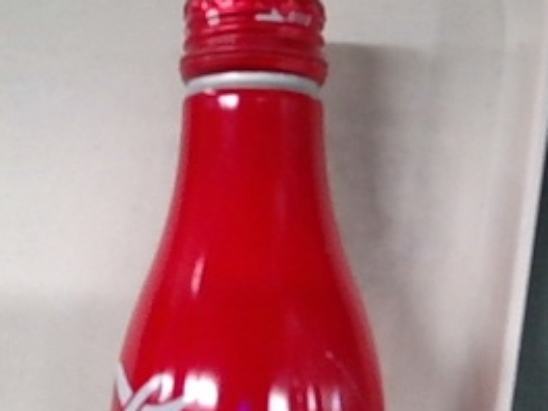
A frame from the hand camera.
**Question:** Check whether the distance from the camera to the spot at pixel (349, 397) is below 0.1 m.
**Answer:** No

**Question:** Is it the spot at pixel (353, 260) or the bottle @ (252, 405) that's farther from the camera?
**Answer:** The spot at pixel (353, 260)

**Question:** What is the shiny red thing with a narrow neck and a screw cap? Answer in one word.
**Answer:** Bottle

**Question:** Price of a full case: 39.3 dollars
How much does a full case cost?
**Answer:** A full case costs 39.3 dollars.

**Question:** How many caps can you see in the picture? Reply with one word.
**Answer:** One

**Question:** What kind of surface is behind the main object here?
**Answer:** It is a plain, pale off-white surface.

